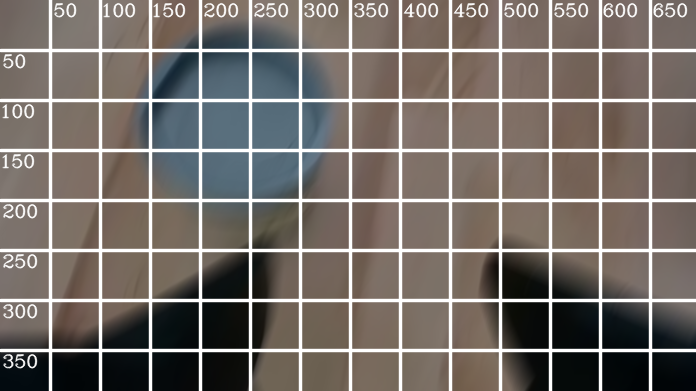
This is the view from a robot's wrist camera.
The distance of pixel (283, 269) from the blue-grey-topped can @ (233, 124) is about 8.9 cm.
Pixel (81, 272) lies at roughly 20.1 cm from the camera.
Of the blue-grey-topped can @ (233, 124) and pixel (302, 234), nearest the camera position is the blue-grey-topped can @ (233, 124).
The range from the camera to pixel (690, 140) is 25.9 cm.
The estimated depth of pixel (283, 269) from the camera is 21.2 cm.
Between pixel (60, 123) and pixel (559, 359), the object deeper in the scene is pixel (60, 123).
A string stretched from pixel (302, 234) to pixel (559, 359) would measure 15.4 cm.
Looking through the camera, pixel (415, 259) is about 22.1 cm away.
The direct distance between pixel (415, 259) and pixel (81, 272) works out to 16.5 cm.
